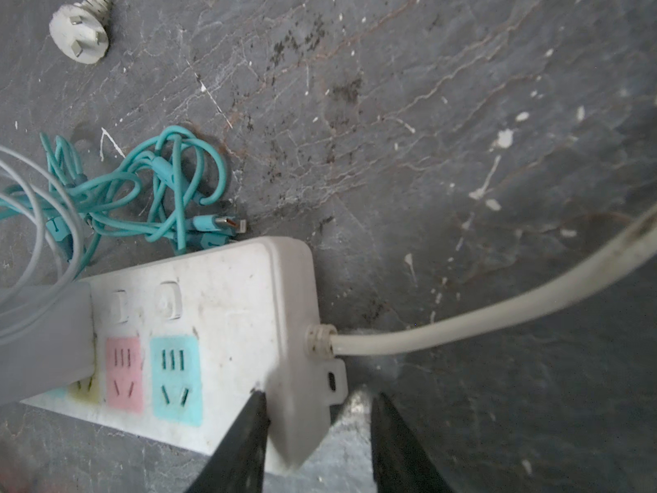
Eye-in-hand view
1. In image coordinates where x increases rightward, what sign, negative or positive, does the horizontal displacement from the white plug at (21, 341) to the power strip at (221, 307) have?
Positive
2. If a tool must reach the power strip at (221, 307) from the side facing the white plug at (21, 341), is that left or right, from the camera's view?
Left
